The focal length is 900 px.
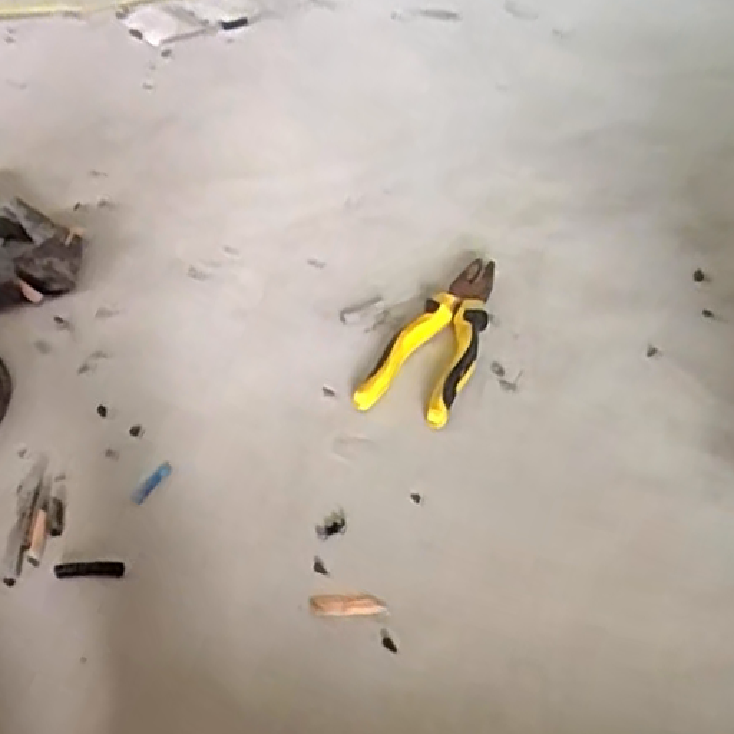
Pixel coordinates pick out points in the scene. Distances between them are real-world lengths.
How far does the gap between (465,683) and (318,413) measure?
0.788ft

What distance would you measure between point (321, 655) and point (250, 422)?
0.666 feet

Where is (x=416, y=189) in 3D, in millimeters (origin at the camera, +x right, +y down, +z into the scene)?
(48, -170, 889)

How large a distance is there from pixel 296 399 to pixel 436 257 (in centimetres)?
20.5

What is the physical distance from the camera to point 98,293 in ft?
2.503

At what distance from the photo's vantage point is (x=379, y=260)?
30.32 inches

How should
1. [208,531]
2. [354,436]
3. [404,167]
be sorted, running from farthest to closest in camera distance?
[404,167]
[354,436]
[208,531]

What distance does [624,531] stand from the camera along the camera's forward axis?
546mm

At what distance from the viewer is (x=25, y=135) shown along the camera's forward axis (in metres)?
1.000

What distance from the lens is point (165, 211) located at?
84.9 cm

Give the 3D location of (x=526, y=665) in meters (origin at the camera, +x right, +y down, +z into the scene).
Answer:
(0.086, 0.161, 0.470)

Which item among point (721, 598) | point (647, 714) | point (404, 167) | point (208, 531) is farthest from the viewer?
point (404, 167)

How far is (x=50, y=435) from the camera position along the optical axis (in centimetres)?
63.5

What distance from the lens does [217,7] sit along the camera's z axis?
4.028 ft

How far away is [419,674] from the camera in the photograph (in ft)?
1.557

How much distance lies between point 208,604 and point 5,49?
0.952 metres

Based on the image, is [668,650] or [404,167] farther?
[404,167]

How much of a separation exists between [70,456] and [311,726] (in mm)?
269

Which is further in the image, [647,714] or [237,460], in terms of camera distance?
[237,460]

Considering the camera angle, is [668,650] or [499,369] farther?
[499,369]

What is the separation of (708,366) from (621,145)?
35.0 cm

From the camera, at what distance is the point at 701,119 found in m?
0.910

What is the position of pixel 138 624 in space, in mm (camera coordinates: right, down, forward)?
(-132, 149, 511)
